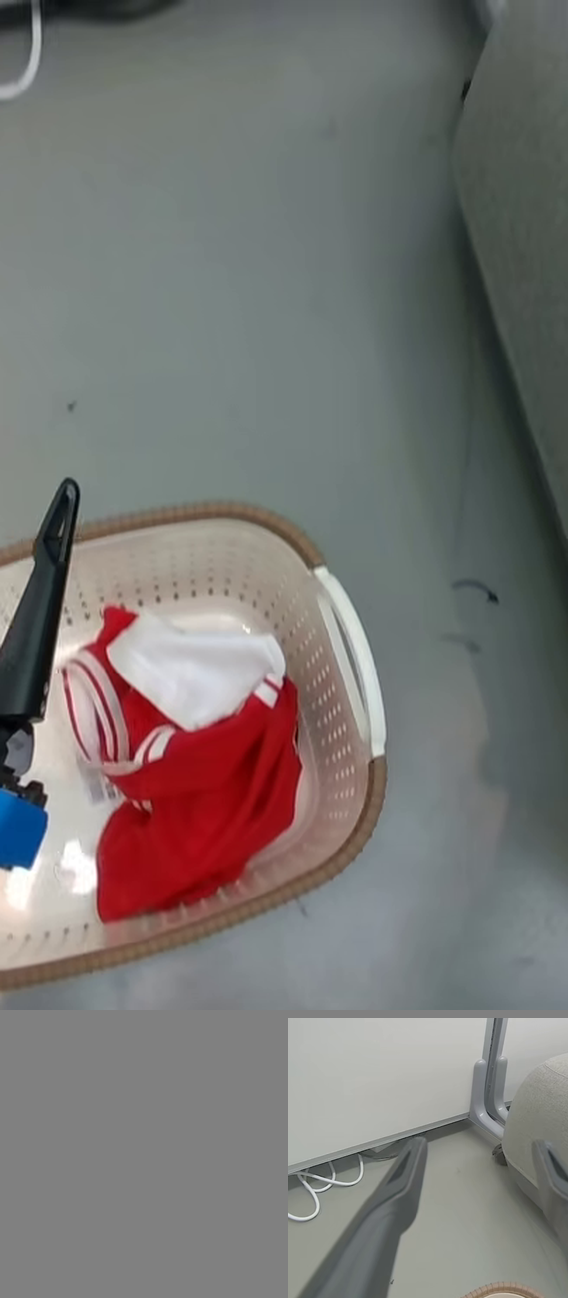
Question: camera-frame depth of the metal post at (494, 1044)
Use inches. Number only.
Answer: 28.3

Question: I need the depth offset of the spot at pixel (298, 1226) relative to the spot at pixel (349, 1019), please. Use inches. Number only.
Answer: 4.2

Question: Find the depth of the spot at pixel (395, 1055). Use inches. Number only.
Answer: 23.8

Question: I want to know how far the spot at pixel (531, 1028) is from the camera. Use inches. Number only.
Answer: 28.8

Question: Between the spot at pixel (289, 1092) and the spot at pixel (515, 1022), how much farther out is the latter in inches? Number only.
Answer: 5.4

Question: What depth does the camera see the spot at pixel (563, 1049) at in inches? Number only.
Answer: 33.3

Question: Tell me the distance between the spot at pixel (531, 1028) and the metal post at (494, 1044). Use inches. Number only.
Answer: 5.3

